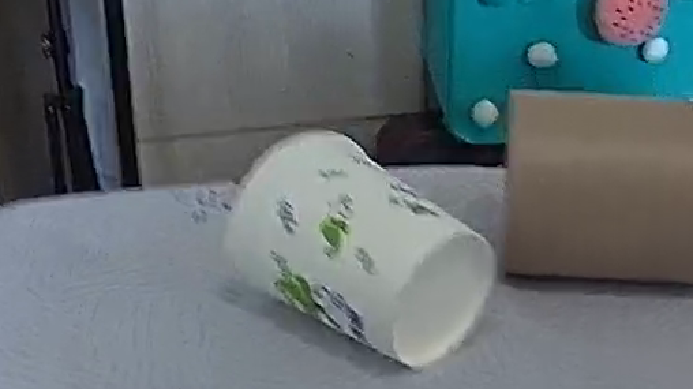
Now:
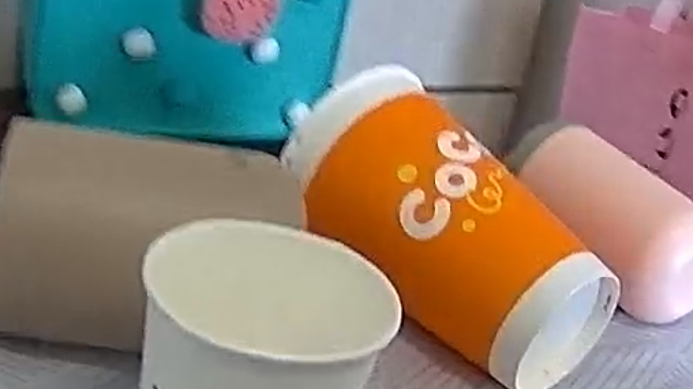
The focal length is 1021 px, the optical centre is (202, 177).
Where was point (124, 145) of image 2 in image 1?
[605, 103]
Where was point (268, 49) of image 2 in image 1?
[658, 48]
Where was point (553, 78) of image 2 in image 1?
out of view
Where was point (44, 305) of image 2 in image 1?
[554, 240]
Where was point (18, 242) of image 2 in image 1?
[532, 187]
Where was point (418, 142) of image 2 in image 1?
out of view
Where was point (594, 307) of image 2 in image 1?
out of view
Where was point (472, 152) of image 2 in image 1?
out of view
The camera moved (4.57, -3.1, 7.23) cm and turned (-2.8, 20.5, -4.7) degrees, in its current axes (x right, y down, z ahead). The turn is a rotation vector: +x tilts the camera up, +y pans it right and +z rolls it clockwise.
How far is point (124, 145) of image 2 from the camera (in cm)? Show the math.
In image 1: (605, 103)
Lens distortion: too large to triangulate
Estimated depth ~ 34.5 cm
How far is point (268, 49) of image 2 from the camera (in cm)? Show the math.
In image 1: (658, 48)
Lens distortion: too large to triangulate
Estimated depth ~ 93.4 cm
